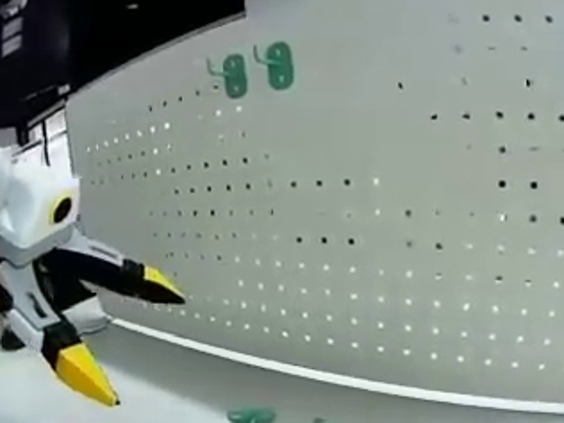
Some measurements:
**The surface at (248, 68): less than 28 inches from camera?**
yes

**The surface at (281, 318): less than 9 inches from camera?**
no

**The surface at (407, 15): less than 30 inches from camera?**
yes

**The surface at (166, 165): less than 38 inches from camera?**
yes

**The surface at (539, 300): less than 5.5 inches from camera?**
no

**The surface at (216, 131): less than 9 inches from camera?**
no

